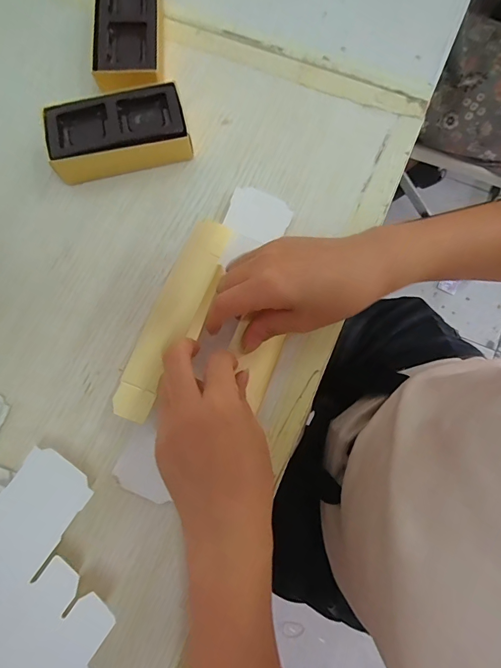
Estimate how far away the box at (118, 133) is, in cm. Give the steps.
Endpoints: (46, 149), (184, 119)
Real span ≈ 12.0 cm
Span in pixels = √((184 - 46)² + (149 - 119)²) = 141 px
Focal length ≈ 380 px
Depth = focal length × real span / span in pixels = 380 × 12.0 / 141 = 32.3 cm
